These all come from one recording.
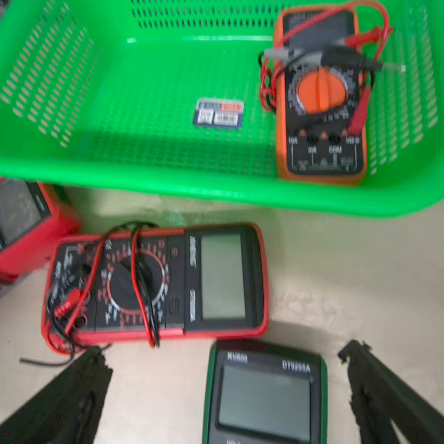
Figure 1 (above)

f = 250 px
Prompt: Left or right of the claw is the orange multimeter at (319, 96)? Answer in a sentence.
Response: To center on the orange multimeter at (319, 96), the arm must translate right.

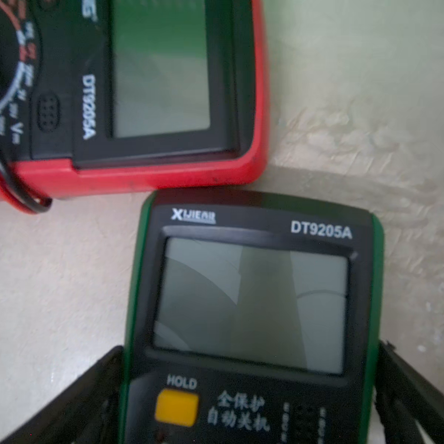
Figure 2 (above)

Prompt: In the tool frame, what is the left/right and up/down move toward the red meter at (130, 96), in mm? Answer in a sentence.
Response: Aiming the tool tip at the red meter at (130, 96) without moving forward requires 41 millimeters left and 85 millimeters up.

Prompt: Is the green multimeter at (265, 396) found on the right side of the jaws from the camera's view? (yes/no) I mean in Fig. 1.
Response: Yes

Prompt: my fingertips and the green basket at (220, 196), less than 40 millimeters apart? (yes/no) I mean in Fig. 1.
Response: No

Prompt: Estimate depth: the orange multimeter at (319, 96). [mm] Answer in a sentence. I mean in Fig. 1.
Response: Along the camera's viewing axis, the orange multimeter at (319, 96) is 221 millimeters out.

